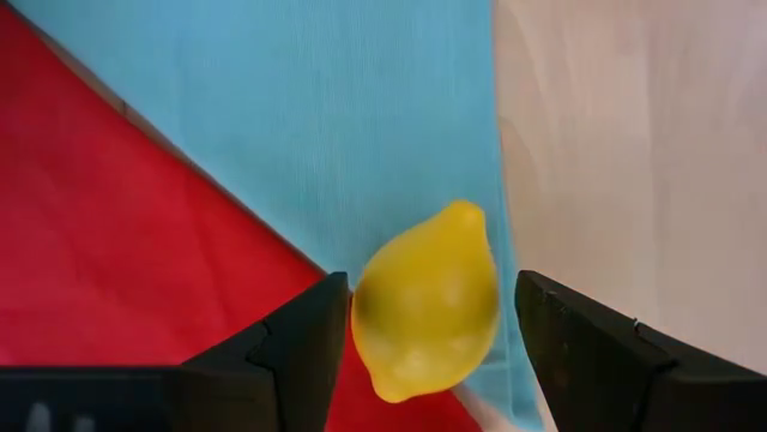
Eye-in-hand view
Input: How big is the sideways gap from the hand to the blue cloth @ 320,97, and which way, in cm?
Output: Around 3.3 cm to the left.
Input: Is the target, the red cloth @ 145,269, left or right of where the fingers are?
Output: The red cloth @ 145,269? left.
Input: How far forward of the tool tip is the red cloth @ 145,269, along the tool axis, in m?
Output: About 0.036 m.
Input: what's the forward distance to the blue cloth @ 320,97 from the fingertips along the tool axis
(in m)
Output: The blue cloth @ 320,97 is 0.042 m ahead.
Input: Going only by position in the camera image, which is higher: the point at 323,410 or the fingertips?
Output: The fingertips are higher in the camera image.
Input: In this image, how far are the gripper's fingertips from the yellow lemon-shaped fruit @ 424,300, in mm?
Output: The yellow lemon-shaped fruit @ 424,300 is 8 mm away.
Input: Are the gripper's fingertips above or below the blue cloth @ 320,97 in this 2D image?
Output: The gripper's fingertips appear below the blue cloth @ 320,97 in the 2D image.
